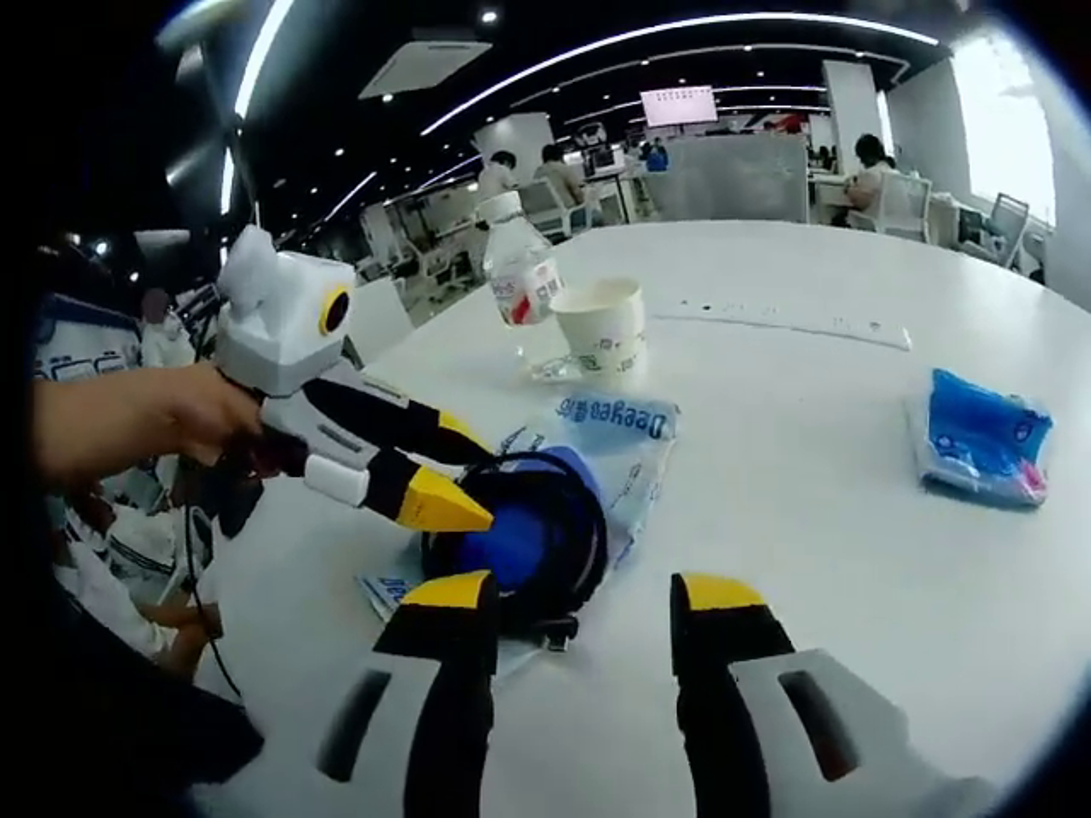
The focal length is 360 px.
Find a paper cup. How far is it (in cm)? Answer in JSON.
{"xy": [600, 316], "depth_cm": 26.1}
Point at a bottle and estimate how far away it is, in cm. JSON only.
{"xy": [520, 268], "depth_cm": 28.5}
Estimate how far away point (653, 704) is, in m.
0.12
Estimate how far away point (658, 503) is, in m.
0.21
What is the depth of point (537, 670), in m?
0.15
